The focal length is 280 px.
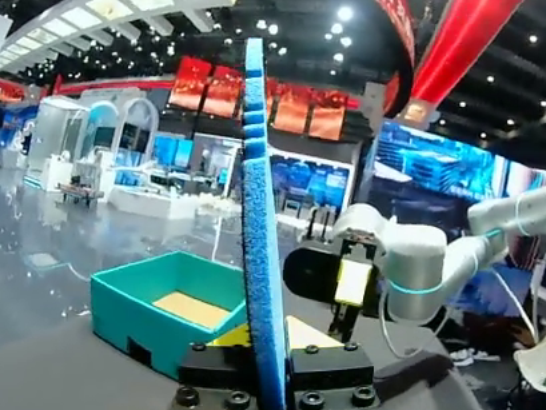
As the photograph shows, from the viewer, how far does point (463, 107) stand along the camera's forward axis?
16.991 ft

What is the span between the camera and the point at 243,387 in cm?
6.9

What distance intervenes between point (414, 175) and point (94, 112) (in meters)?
6.377

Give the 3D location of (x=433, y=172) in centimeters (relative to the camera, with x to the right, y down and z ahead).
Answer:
(138.1, -29.0, 216.1)

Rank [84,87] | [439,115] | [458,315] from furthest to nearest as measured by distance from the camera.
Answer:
[84,87], [439,115], [458,315]

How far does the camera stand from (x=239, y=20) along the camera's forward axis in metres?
5.191

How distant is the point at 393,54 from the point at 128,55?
6.940 m

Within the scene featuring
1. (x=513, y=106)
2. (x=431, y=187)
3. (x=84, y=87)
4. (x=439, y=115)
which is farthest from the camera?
(x=84, y=87)

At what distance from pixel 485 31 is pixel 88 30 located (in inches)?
318.51

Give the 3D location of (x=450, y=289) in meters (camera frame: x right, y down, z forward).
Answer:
(0.305, 0.144, 0.403)

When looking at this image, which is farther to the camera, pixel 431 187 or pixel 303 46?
pixel 303 46

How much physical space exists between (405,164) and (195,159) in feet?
17.778

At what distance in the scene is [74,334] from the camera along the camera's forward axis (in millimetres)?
452

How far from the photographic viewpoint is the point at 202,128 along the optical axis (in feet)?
22.075

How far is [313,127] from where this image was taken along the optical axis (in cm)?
648.0

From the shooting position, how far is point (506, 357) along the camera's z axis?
5.828ft

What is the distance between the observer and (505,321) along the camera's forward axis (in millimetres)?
2680

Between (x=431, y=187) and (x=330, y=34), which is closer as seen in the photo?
(x=431, y=187)

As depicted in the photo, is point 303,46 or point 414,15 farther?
point 303,46

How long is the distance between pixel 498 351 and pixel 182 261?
3115 millimetres

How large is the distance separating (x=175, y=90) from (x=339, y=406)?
7631 mm

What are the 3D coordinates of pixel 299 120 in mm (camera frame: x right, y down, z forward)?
(618, -2008, 6522)

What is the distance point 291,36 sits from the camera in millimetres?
5357
